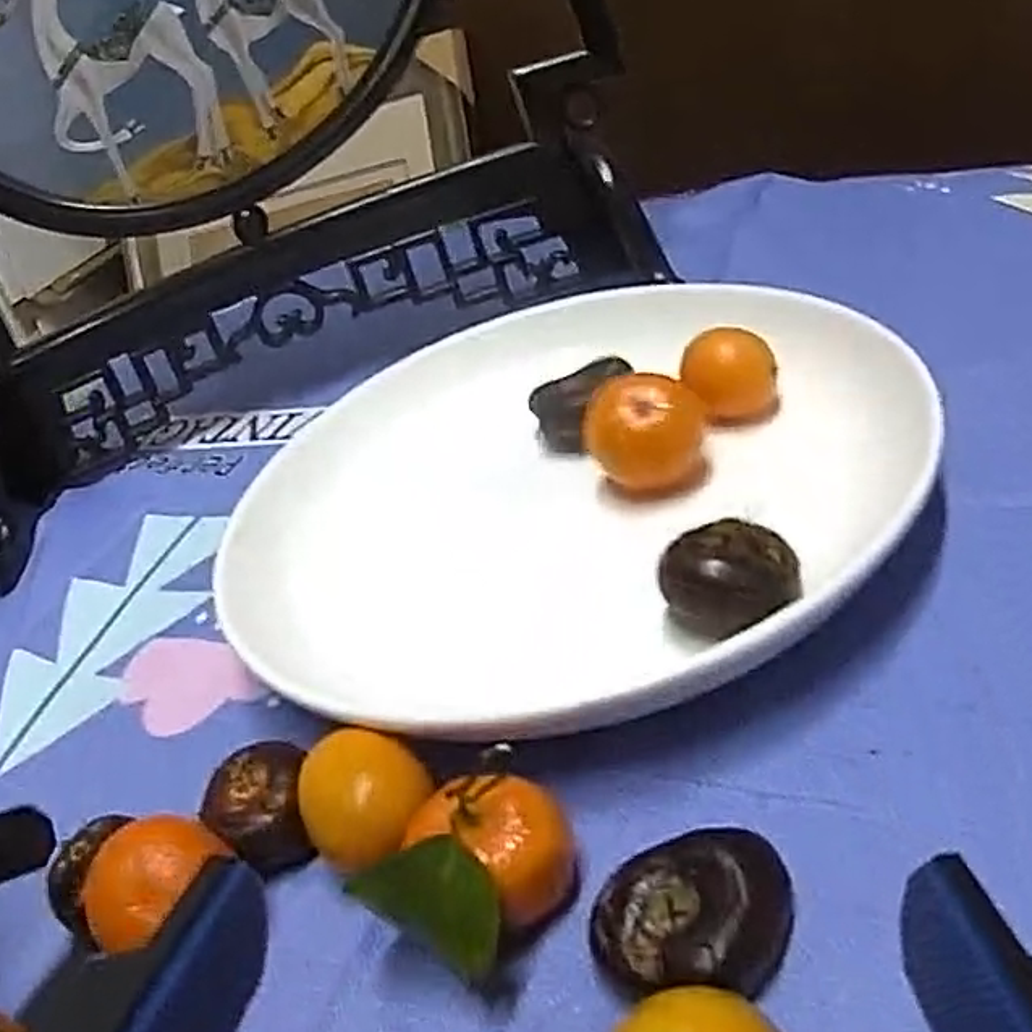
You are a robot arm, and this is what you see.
[request] Tell me the width of the leaf located at <431, 890> in the real world. Roughly is fine.
[reply] The true width of the leaf located at <431, 890> is 1 inch.
[request] How far does the camera sit from the white plate located at <421, 570>? Roughly is fine.
[reply] In camera coordinates, the white plate located at <421, 570> has a depth of 14 inches.
[request] Can you tell how far the leaf located at <431, 890> is from the camera? Roughly is fine.
[reply] The leaf located at <431, 890> appears at a camera distance of 8 inches.
